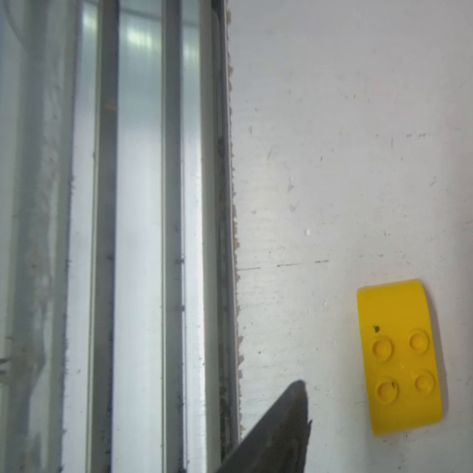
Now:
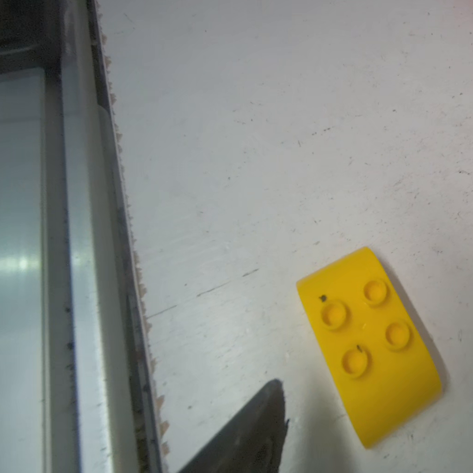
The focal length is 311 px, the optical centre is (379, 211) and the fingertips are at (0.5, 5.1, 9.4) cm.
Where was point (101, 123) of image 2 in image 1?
[215, 39]
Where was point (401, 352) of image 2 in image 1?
[423, 397]
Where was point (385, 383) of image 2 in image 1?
[403, 410]
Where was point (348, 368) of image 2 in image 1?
[381, 395]
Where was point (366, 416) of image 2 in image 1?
[382, 425]
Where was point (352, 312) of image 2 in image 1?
[395, 352]
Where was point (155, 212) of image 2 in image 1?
[254, 169]
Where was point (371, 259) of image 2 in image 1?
[421, 296]
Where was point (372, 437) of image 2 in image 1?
[380, 430]
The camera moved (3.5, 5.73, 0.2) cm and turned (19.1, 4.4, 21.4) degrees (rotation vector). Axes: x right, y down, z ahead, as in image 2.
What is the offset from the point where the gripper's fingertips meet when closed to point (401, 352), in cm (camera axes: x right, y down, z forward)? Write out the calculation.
In image 1: (423, 397)
Lens distortion: small
Without the rotation = (423, 397) rotated by (-19.1, -4.4, -21.4) degrees = (515, 534)
Shift in y = 534 − 352 = 182 px
Pixels from centre = 534 − 211 = 323 px
Depth = (focal length × move down − pixels from centre × move ahead) ÷ shift = (311 × 5.73 − 323 × 0.2) ÷ 182 = (1782.03 − 64.6) ÷ 182 = 1717.43 ÷ 182 = 9.4 cm
Right of the camera ≈ 0.7 cm
Down from the camera ≈ 4.0 cm
Offset = (right, down, depth) − fingertips = (0.7, 4.0, 9.4) − (0.5, 5.1, 9.4) = (0.2, -1.1, 0.0) cm
Would the fingertips close on that exact spot? maybe
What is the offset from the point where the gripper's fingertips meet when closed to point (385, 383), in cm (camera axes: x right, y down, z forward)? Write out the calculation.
In image 1: (403, 410)
Lens distortion: small
Without the rotation = (403, 410) rotated by (-19.1, -4.4, -21.4) degrees = (500, 567)
Shift in y = 567 − 383 = 184 px
Pixels from centre = 567 − 211 = 356 px
Depth = (focal length × move down − pixels from centre × move ahead) ÷ shift = (311 × 5.73 − 356 × 0.2) ÷ 184 = (1782.03 − 71.2) ÷ 184 = 1710.83 ÷ 184 = 9.3 cm
Right of the camera ≈ 0.2 cm
Down from the camera ≈ 4.8 cm
Offset = (right, down, depth) − fingertips = (0.2, 4.8, 9.3) − (0.5, 5.1, 9.4) = (-0.3, -0.3, -0.1) cm
Would the fingertips close on that exact spot? yes
